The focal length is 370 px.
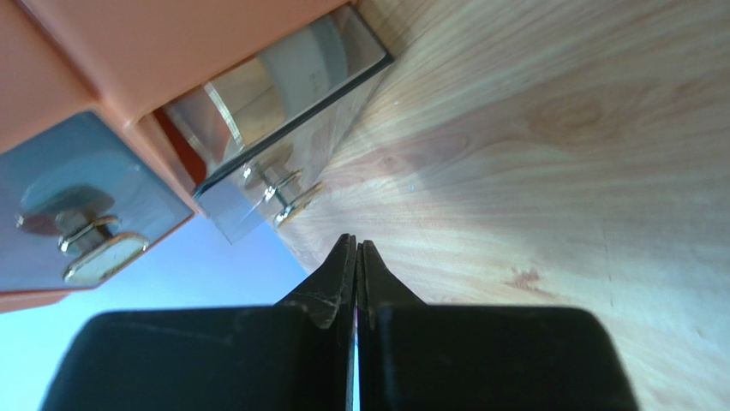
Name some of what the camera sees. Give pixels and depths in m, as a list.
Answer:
- makeup [270, 77]: 0.101 m

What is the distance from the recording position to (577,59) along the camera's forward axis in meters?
0.07

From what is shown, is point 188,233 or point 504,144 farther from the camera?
point 188,233

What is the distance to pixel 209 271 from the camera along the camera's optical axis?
0.67m

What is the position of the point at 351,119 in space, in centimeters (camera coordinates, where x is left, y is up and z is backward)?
(0.4, 3.5, -15.6)

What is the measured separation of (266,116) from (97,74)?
0.04 metres

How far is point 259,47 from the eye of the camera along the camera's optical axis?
0.311 feet

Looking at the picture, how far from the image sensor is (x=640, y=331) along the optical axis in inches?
4.25

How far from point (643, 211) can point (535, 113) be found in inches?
1.29

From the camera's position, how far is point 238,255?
0.69 meters

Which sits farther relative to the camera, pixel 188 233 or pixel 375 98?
pixel 188 233

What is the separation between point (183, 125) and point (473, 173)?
89mm

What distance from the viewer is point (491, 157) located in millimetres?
111

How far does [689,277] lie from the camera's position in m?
0.08

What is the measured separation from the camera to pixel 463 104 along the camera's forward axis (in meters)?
0.11

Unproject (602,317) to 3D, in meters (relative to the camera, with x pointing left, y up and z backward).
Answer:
(-0.077, -0.036, -0.117)

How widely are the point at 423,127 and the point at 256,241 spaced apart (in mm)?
617
